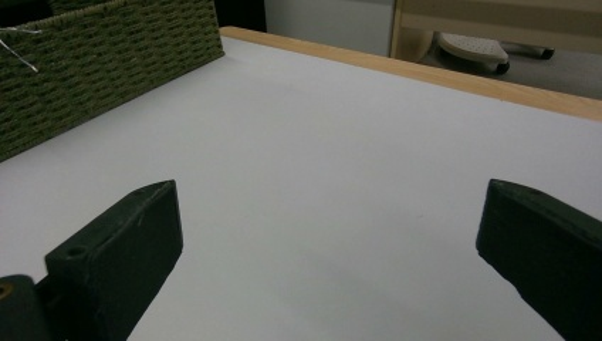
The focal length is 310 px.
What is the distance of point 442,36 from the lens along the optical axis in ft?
5.658

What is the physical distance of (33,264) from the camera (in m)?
0.239

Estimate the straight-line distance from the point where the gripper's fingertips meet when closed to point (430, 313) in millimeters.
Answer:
134

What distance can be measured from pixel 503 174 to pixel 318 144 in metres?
0.174

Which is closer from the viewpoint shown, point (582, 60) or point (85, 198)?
point (85, 198)

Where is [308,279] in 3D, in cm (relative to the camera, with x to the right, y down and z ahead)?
(0.6, 7.5, 21.5)

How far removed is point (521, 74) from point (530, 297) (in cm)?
192.5

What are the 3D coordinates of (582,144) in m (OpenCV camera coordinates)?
(0.274, -0.026, 0.296)

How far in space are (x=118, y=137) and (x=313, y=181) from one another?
0.248 meters

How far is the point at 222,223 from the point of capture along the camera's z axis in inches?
10.12

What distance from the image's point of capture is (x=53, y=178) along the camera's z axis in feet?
1.042

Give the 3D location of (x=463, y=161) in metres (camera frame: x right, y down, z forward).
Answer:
(0.156, -0.009, 0.291)

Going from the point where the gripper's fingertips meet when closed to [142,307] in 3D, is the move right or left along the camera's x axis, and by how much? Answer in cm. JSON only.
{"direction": "left", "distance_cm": 4.6}

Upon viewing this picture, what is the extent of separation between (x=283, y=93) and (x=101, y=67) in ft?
0.766

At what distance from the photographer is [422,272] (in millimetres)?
212

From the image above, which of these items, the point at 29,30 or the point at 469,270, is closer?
the point at 469,270

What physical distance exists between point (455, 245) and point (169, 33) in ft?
1.470

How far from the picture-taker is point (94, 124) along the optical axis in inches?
15.46

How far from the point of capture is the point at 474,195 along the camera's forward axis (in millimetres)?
259

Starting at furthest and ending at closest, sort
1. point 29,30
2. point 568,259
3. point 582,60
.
point 582,60
point 29,30
point 568,259

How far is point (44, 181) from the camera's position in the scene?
0.315 meters

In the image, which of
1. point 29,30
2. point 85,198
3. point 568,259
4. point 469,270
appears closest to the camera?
point 568,259

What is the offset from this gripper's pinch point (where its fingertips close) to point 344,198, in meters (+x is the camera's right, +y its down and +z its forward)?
(0.030, 0.015, 0.156)

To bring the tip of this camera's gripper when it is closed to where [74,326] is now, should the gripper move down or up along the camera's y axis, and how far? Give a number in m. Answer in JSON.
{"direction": "down", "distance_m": 0.022}

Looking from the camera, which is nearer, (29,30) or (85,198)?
(85,198)

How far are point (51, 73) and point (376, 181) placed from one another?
384 millimetres

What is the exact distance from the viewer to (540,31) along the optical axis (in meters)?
1.119
